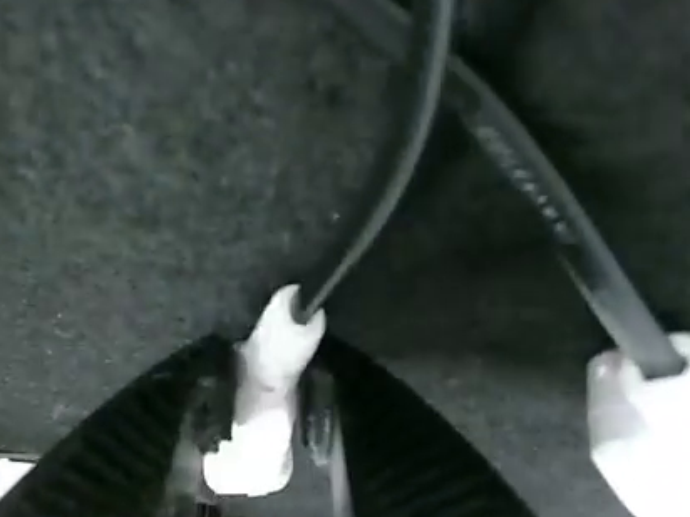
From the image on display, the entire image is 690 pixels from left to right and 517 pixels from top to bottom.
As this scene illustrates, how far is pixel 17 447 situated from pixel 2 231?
9.9 centimetres

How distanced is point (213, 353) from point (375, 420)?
3.1 cm

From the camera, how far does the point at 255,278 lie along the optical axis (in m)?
0.118

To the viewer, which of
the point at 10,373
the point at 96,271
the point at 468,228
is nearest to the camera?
the point at 468,228

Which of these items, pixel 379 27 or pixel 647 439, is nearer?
pixel 379 27

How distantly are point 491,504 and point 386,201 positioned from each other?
38 mm

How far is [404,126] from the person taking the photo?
83mm

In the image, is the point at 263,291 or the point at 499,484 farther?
the point at 263,291

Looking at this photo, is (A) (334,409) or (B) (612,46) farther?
(A) (334,409)

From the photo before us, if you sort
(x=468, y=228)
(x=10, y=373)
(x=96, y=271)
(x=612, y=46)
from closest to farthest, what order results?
(x=612, y=46), (x=468, y=228), (x=96, y=271), (x=10, y=373)

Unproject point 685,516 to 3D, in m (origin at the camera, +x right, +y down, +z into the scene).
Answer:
(0.049, 0.037, 0.112)

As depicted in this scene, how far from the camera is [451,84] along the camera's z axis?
8.0 centimetres

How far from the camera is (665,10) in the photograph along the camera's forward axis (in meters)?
0.074

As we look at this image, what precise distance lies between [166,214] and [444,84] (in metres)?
0.047

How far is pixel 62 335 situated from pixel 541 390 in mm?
88

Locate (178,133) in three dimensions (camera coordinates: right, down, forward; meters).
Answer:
(-0.021, -0.016, 0.095)

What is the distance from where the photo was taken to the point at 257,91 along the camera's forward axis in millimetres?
88

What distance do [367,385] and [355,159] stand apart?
3.8cm

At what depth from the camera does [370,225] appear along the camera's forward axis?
0.314 ft

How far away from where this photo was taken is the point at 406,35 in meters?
0.077

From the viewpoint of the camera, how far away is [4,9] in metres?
0.084

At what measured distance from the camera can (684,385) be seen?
4.11 inches

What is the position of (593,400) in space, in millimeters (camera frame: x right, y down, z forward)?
(36, 21, 115)
